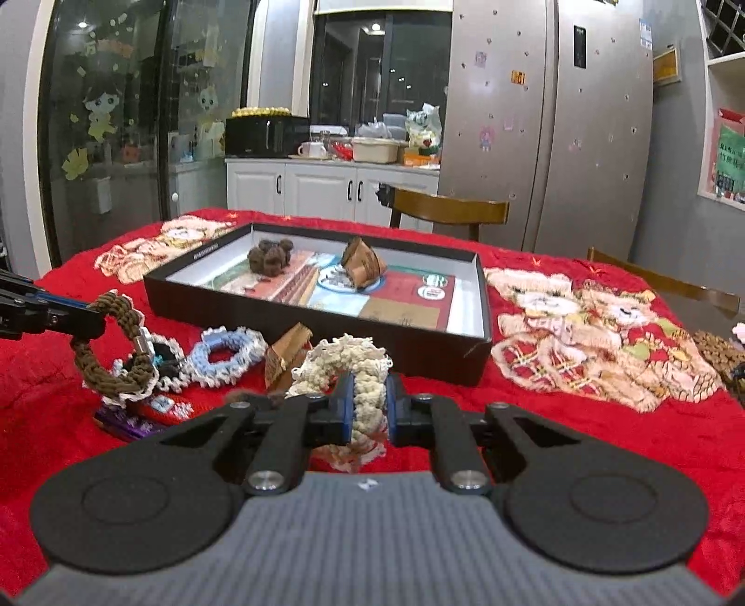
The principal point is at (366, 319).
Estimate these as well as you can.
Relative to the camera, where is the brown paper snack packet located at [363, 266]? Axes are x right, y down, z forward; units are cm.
(-0.6, -3.2, 37.3)
